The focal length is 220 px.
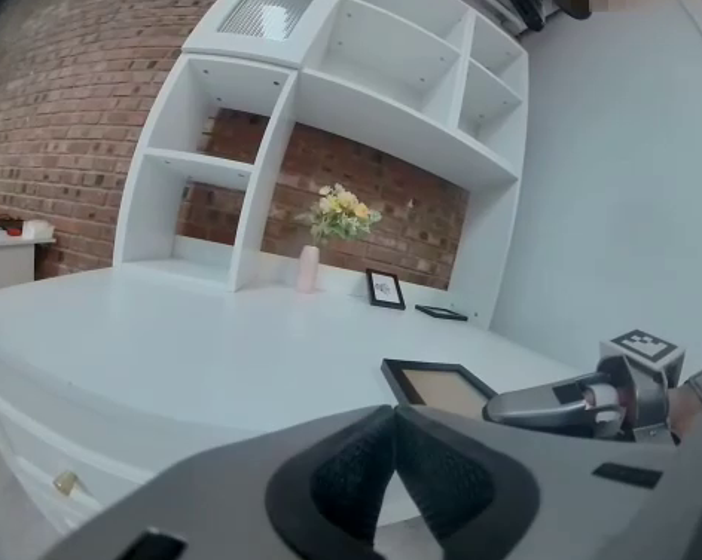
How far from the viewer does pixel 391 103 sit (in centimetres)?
45.0

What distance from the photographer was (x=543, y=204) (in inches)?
28.65

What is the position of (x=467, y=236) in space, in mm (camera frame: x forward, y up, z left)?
(757, 167, -430)

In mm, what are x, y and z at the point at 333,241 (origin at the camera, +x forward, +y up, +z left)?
(775, 133, 60)

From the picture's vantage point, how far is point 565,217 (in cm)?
62.5

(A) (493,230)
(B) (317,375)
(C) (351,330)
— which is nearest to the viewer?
(B) (317,375)

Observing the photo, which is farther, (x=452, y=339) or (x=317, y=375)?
(x=452, y=339)

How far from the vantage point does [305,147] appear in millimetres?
706

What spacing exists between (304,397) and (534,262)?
39.38 inches

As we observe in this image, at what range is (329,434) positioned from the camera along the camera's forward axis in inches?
2.95

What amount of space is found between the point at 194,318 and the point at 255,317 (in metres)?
0.088

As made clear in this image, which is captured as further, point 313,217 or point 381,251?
point 381,251

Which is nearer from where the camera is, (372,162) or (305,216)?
(305,216)

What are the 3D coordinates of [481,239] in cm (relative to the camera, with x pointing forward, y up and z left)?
(68.8, 14.5, -44.5)

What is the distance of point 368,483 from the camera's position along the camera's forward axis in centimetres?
7.5

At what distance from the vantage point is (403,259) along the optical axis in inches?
33.29

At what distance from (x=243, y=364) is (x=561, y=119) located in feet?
4.595

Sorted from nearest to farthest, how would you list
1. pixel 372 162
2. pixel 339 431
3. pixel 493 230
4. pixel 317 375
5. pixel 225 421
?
pixel 339 431 < pixel 225 421 < pixel 317 375 < pixel 493 230 < pixel 372 162

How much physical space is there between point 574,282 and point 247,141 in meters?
1.227

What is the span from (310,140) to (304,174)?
0.123m

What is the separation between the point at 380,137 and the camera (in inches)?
24.16

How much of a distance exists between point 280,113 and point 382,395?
0.539m

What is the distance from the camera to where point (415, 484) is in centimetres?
7.6
